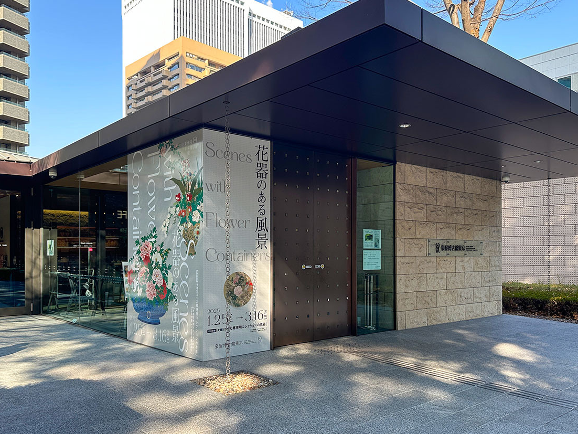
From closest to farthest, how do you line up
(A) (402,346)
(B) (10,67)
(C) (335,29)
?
(C) (335,29), (A) (402,346), (B) (10,67)

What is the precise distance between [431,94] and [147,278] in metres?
4.81

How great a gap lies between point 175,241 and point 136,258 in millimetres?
1284

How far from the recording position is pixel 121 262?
797 cm

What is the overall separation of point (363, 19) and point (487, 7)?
435 inches

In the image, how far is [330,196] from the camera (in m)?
7.73

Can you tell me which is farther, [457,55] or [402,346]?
[402,346]

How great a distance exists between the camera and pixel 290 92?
477 cm

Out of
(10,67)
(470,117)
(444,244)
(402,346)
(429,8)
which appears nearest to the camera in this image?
(470,117)

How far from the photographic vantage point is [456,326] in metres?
9.24

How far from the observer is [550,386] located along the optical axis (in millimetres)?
5322

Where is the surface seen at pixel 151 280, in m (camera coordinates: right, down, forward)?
(-2.05, 0.95, 7.08)

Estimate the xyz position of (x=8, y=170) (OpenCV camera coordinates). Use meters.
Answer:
(-5.82, -0.96, 9.78)

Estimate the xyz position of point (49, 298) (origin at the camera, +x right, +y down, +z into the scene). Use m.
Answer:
(-5.31, 1.80, 10.44)

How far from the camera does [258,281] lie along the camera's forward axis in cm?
669

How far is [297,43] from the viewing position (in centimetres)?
398

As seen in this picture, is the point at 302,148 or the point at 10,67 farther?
the point at 10,67

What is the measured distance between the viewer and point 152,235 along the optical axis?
7.09m

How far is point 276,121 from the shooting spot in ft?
19.5

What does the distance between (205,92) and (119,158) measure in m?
3.58

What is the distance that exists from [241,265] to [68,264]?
16.9ft

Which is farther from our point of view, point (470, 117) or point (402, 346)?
point (402, 346)

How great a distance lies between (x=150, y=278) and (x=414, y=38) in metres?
5.20
